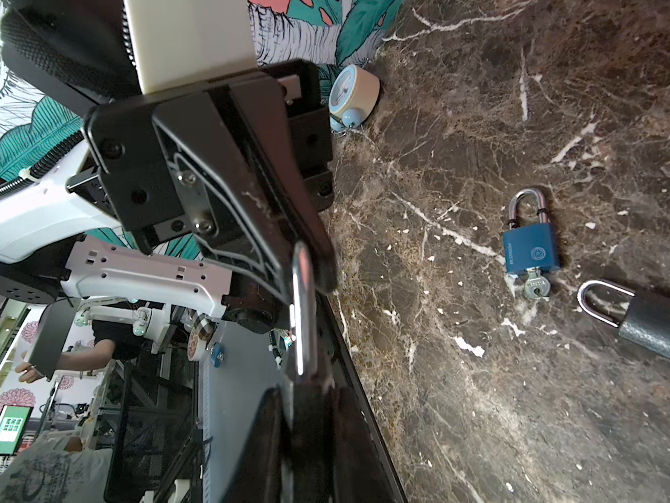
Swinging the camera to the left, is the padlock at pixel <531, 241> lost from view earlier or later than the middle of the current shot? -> earlier
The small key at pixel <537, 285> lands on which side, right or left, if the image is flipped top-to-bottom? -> right
